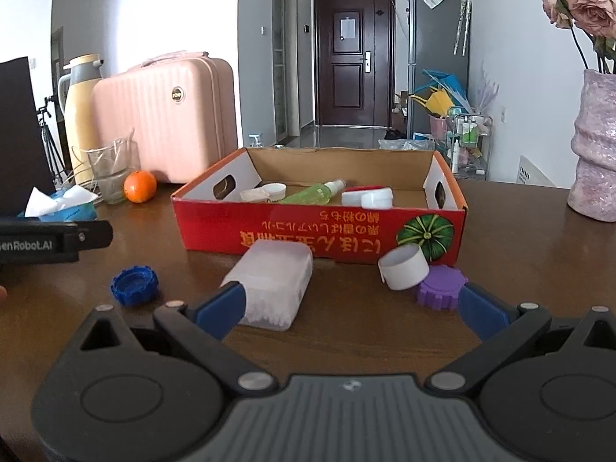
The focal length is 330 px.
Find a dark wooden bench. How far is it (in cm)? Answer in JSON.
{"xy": [529, 286], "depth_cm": 30.7}
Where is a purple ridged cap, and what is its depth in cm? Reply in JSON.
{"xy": [440, 286], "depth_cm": 29.0}
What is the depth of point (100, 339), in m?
0.062
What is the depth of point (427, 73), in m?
2.711
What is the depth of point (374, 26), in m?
4.159
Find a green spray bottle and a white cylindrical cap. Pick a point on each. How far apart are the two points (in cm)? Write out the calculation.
Green spray bottle: pixel (315, 192), depth ≈ 46.3 cm
White cylindrical cap: pixel (403, 266), depth ≈ 29.1 cm
Offset in the image plane ≈ 12.4 cm
Depth offset = 46.3 − 29.1 = 17.2 cm
Total distance = √(offset in the image plane² + depth offset²) = √(12.4² + 17.2²) = 21.2 cm
